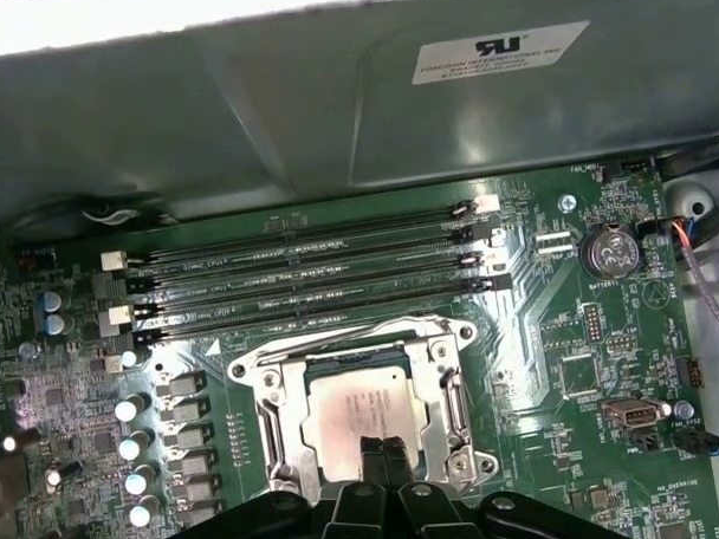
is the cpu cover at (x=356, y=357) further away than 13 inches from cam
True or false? False
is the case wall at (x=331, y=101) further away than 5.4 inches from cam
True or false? False
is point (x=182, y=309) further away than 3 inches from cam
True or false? True
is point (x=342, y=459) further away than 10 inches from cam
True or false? False
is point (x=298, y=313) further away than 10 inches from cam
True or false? False
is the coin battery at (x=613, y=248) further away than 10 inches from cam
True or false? False
